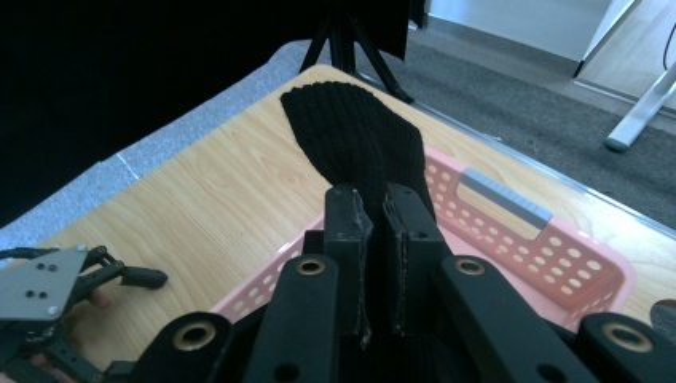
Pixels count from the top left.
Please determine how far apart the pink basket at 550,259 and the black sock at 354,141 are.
around 26.8cm
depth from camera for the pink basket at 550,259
around 29.3cm
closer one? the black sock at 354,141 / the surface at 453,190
the black sock at 354,141
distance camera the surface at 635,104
around 123.2cm
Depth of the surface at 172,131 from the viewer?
around 145.9cm
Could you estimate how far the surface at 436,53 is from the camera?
around 161.4cm
